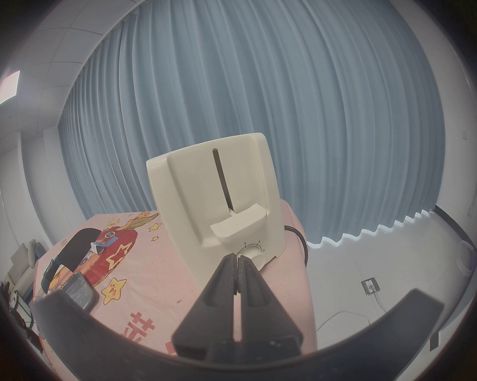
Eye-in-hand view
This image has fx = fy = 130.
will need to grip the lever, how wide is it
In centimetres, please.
2
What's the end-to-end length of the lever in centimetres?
5
